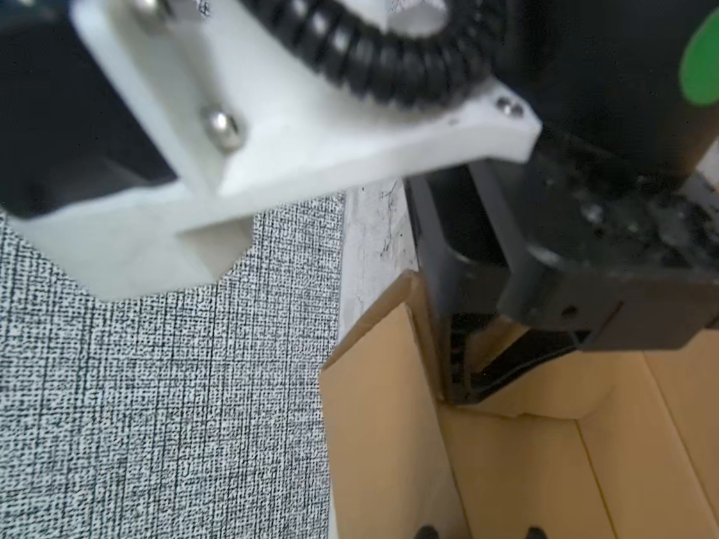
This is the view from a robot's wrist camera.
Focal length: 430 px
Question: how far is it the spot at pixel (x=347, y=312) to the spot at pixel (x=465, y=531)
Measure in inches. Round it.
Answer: 14

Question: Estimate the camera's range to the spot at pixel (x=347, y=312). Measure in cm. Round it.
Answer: 44

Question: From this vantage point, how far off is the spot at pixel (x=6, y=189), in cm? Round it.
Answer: 8

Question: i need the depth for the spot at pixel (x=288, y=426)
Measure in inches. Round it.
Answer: 18

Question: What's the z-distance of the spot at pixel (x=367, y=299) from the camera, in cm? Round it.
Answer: 41

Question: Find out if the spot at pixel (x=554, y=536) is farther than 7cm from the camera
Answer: yep

